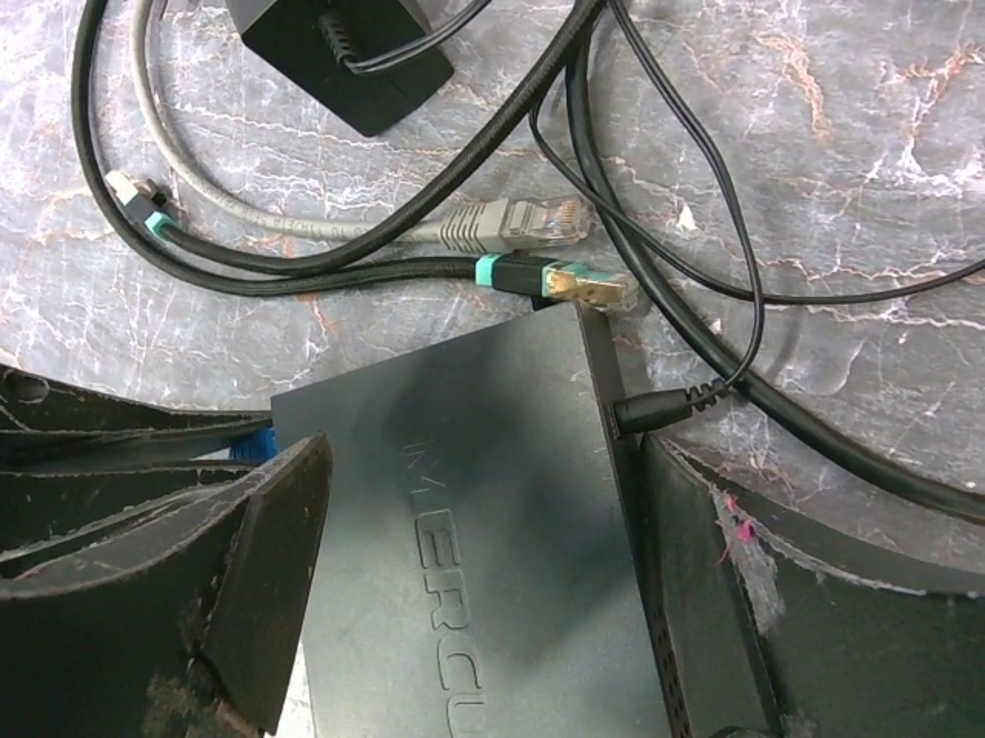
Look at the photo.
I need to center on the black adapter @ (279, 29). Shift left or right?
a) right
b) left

b

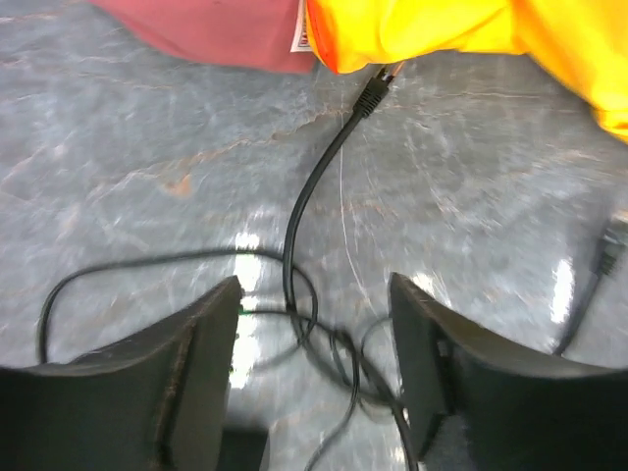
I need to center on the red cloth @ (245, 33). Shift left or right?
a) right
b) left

b

